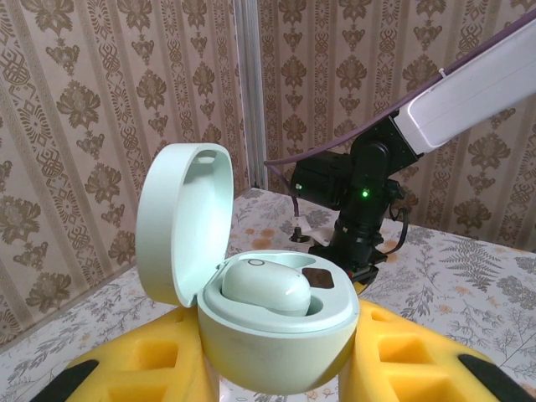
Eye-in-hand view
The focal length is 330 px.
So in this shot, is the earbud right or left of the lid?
right
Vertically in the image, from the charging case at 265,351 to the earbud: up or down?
up
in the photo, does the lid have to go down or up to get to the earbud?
down
